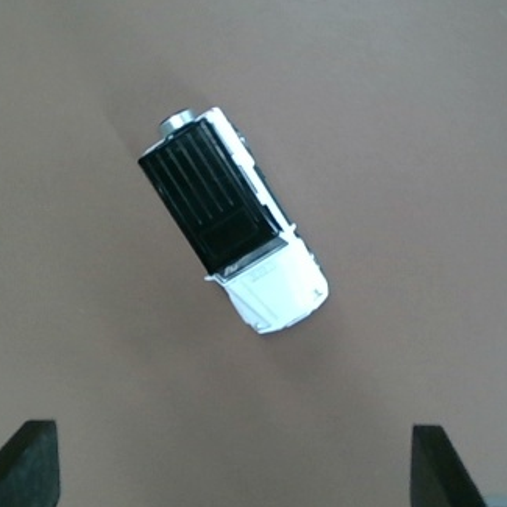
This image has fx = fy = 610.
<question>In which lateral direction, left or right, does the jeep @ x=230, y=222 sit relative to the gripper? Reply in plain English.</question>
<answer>Left, that's it.</answer>
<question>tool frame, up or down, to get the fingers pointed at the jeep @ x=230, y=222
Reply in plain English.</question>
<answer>Move up.</answer>
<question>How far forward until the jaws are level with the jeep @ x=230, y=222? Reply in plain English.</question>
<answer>Roughly 148 mm.</answer>
